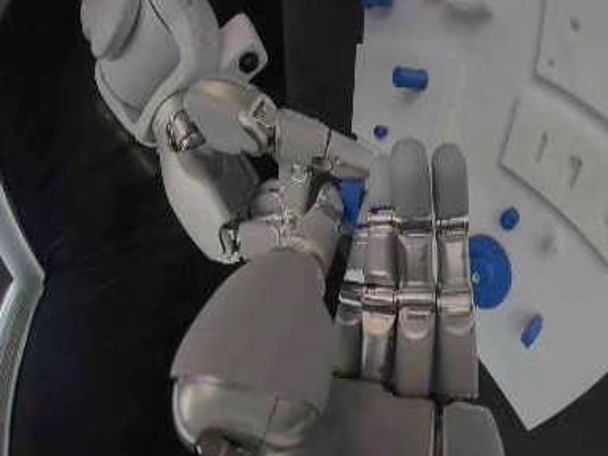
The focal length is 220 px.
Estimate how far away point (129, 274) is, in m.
0.82
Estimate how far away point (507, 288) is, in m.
0.15
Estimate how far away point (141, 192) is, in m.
1.02
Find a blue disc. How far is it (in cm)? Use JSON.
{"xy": [488, 269], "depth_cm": 16.0}
